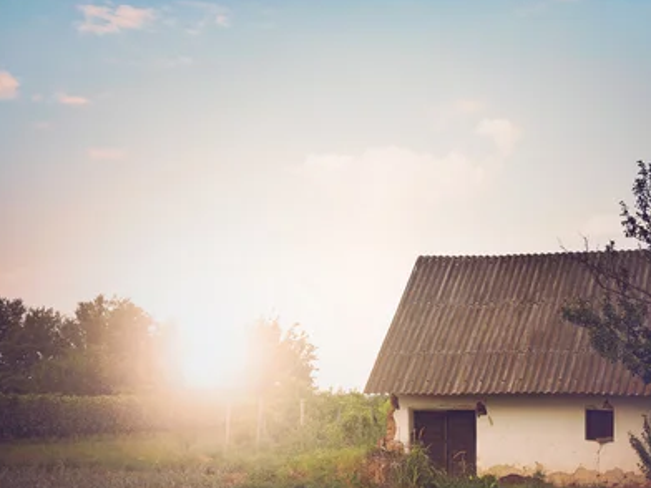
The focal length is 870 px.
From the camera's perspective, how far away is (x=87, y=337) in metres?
63.6

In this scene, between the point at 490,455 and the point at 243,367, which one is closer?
the point at 490,455

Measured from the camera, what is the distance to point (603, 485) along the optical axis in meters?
19.1

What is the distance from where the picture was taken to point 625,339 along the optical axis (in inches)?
647

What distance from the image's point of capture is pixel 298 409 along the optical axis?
1240 inches

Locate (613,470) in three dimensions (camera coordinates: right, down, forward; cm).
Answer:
(652, 513, 1927)

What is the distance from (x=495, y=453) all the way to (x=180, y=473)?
7961 mm

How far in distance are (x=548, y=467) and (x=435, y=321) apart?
5.20 meters

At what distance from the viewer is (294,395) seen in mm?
32032

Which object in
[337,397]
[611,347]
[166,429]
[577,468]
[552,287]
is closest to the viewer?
[611,347]

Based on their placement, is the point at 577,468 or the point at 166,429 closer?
the point at 577,468

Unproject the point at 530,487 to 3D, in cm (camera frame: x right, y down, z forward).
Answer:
(437, 519, 1821)

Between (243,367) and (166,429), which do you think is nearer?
(243,367)

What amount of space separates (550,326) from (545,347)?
910mm

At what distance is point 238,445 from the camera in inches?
1197

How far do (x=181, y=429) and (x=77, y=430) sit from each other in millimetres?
7785

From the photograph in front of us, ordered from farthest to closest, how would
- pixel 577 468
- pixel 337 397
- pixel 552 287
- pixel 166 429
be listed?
1. pixel 166 429
2. pixel 337 397
3. pixel 552 287
4. pixel 577 468

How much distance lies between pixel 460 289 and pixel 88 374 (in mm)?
34370

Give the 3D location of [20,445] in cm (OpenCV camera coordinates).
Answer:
(-1017, 675, 2940)

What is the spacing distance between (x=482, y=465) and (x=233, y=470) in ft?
22.6

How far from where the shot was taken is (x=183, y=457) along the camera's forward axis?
88.1ft

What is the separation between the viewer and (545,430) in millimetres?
20193

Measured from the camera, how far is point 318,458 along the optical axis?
2106 centimetres
